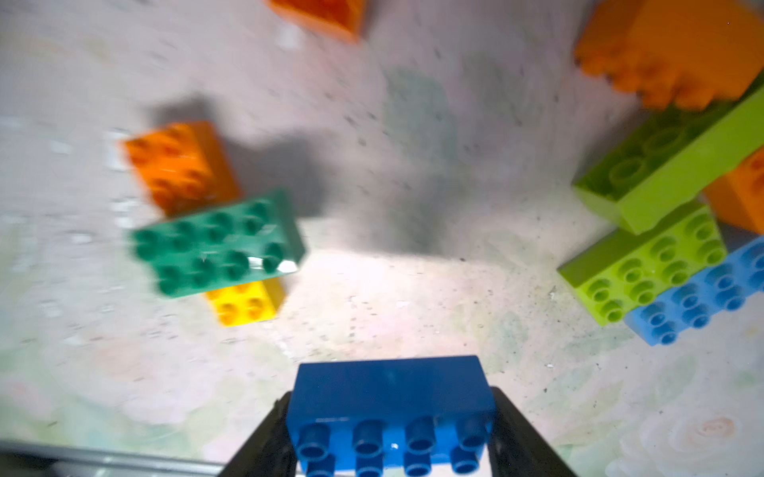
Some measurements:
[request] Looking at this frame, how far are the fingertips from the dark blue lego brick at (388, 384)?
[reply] 13 millimeters
